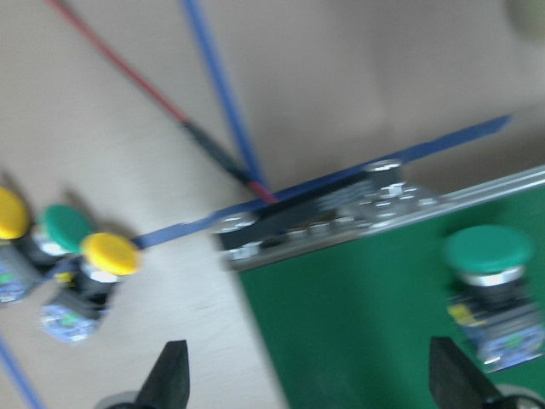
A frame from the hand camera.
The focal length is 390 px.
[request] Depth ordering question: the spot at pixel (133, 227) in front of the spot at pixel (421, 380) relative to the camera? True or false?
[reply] False.
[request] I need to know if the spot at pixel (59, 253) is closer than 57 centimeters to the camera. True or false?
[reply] True.
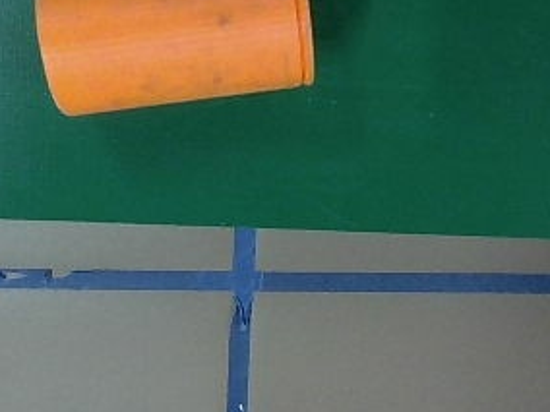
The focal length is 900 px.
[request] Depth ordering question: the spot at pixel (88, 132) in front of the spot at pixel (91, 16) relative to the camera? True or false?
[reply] False.
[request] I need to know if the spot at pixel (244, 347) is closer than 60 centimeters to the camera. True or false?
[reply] True.
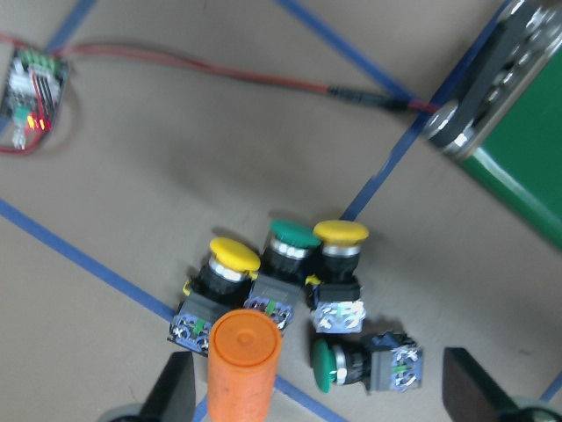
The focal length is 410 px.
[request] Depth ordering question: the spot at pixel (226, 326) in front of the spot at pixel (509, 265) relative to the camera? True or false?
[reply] True.
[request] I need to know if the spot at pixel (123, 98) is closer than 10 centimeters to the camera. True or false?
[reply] False.
